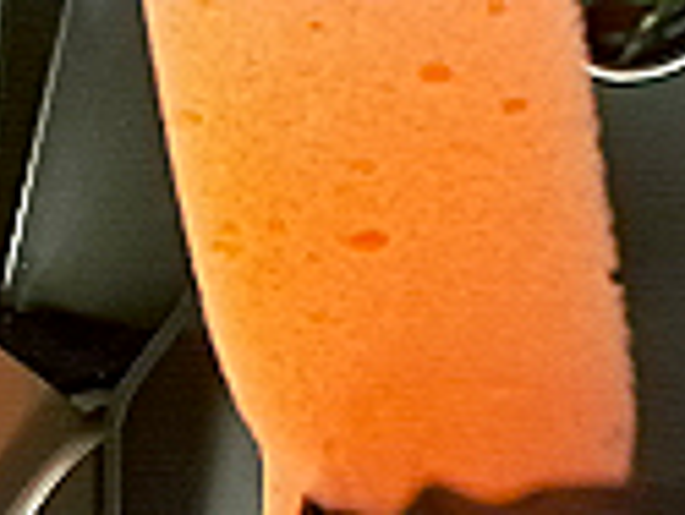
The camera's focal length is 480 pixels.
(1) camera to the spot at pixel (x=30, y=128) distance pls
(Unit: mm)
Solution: 331 millimeters
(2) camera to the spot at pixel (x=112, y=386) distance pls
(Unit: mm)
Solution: 240 millimeters
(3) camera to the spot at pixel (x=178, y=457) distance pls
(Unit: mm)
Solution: 226 millimeters
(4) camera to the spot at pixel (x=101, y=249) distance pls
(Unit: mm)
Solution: 307 millimeters
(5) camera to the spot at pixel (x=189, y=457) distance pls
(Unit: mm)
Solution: 229 millimeters
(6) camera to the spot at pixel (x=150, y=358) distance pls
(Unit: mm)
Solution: 220 millimeters
